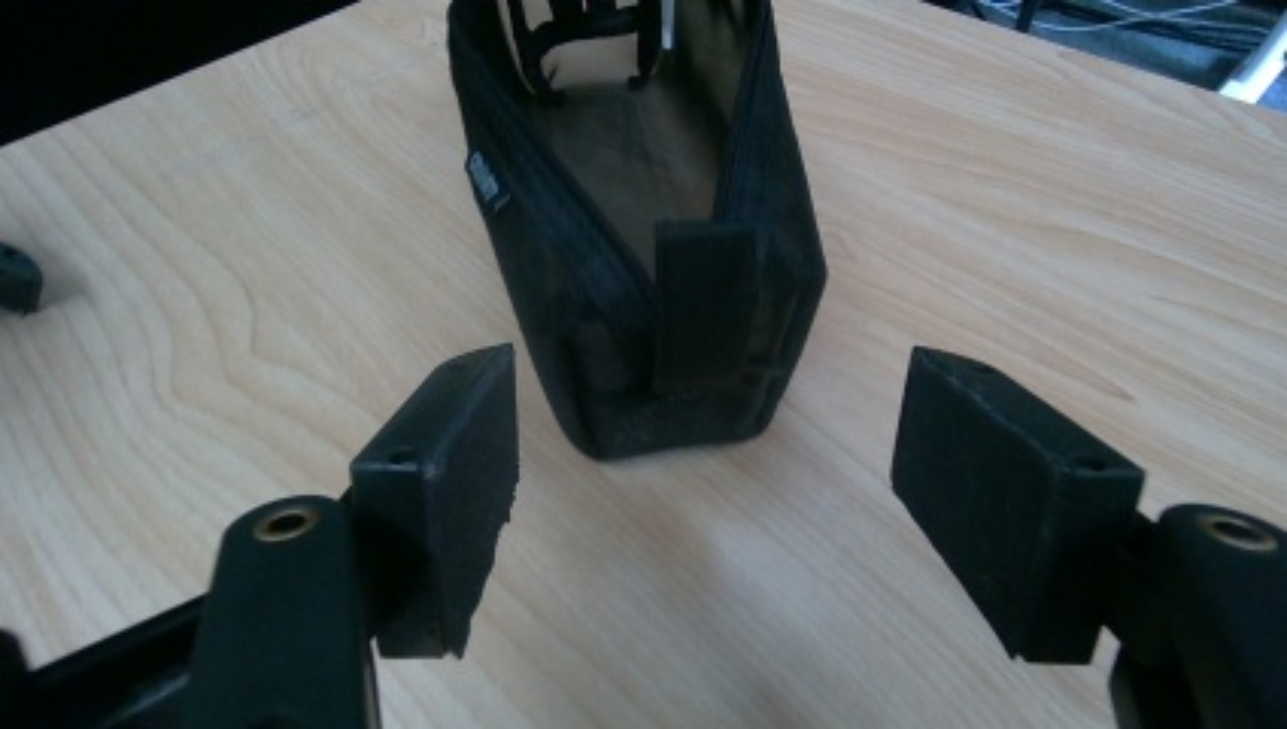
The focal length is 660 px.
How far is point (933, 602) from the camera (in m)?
0.157
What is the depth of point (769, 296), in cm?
14.6
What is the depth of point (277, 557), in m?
0.062
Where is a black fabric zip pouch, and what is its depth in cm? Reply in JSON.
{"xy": [690, 356], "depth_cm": 14.7}
